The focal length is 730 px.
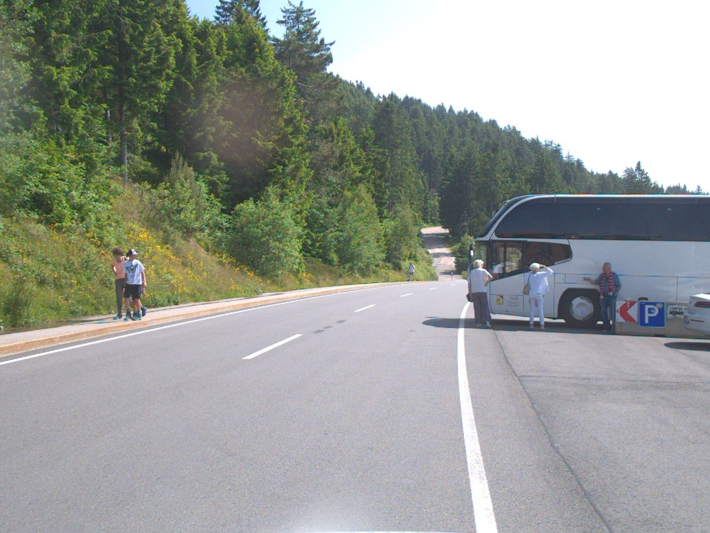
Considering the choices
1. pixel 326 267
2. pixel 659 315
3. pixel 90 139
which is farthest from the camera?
pixel 326 267

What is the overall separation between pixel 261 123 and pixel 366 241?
696 inches

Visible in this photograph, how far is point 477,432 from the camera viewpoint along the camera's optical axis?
6776 mm

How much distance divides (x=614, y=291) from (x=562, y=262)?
1490 millimetres

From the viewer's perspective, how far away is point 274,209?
127ft

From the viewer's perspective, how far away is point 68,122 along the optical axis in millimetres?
24612

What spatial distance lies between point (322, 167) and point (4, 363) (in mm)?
48064

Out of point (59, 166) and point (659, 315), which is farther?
point (59, 166)

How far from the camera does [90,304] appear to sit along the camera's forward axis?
63.3 feet

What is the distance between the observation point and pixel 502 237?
769 inches

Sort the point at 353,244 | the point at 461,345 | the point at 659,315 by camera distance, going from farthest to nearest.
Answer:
the point at 353,244 → the point at 659,315 → the point at 461,345

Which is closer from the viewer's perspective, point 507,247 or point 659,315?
point 659,315

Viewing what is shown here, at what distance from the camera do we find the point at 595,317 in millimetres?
18045

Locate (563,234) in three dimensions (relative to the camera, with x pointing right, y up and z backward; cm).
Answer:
(547, 79, -1901)

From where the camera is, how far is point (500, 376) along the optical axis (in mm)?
10184

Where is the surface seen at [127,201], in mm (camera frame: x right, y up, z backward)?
(-10300, 2799, -32908)

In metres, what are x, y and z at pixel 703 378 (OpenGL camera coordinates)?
(4.91, -1.50, -10.21)

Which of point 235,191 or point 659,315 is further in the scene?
point 235,191

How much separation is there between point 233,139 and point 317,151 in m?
13.0

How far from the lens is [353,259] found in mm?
59519

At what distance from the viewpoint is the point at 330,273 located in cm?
5343

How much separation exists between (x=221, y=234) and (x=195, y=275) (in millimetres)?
9313

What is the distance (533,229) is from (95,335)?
11.2 m
